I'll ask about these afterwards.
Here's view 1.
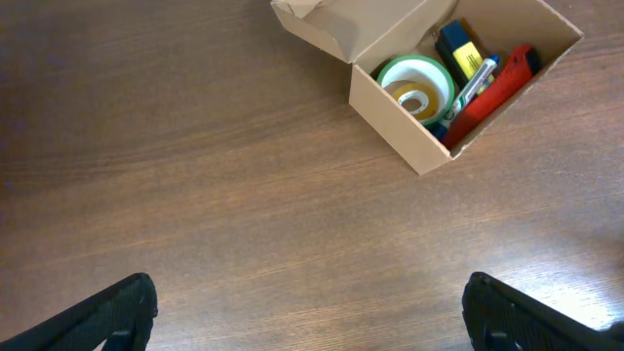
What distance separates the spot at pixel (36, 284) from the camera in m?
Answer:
0.406 meters
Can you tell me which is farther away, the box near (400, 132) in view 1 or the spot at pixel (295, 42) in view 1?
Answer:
the spot at pixel (295, 42) in view 1
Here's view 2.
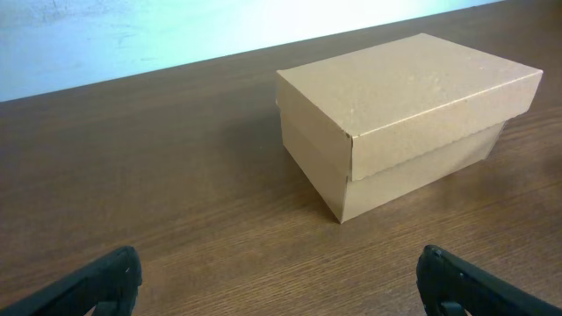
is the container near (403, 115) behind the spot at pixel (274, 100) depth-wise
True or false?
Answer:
false
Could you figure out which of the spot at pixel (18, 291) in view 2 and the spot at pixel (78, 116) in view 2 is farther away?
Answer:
the spot at pixel (78, 116) in view 2
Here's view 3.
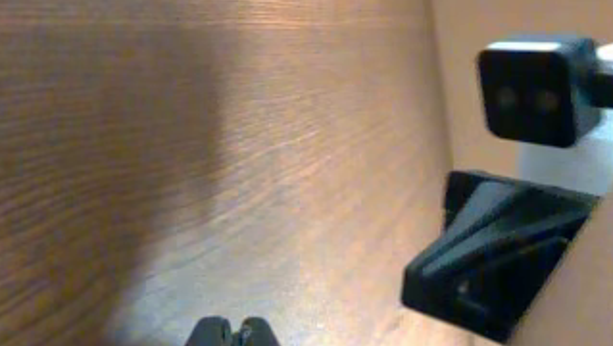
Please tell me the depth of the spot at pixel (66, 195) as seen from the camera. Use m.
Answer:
0.206 meters
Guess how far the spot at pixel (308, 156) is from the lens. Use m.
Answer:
0.410 meters
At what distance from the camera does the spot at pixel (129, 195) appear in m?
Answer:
0.238 meters
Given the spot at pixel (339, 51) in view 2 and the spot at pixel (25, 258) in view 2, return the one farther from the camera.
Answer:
the spot at pixel (339, 51) in view 2
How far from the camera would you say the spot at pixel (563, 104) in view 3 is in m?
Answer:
0.257 meters
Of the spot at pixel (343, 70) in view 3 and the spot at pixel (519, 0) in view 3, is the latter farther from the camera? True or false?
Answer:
true
